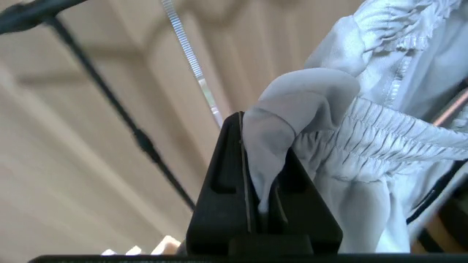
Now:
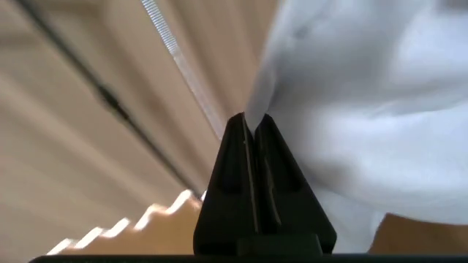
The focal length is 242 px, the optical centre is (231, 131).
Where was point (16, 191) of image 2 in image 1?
[45, 209]
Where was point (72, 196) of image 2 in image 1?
[93, 218]
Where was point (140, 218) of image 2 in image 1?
[153, 245]
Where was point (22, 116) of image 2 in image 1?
[63, 143]
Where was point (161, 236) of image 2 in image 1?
out of view
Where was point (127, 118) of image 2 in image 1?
[158, 160]
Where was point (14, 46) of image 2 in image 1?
[69, 85]
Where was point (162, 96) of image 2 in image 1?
[191, 134]
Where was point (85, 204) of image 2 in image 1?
[104, 227]
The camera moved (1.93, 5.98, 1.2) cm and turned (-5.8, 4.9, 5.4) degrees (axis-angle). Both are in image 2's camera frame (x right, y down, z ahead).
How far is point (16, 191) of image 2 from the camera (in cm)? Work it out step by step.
Match in image 1: (45, 209)
Lens distortion: small
Without the rotation = (45, 209) rotated by (5.8, -4.9, -5.4) degrees = (24, 206)
Shift in y = 206 - 191 = 15 px
Pixels from centre = 206 - 131 = 75 px
Depth = (focal length · move down - pixels from centre · move ahead) / shift = (242 · 5.98 - 75 · 1.2) / 15 = (1447.16 - 90) / 15 = 1357.16 / 15 = 90.5 cm
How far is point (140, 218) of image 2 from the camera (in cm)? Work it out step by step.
Match in image 1: (153, 245)
Lens distortion: small
Without the rotation = (153, 245) rotated by (5.8, -4.9, -5.4) degrees = (143, 227)
Shift in y = 227 - 218 = 9 px, too small to triangulate
Depth ≈ 132.4 cm
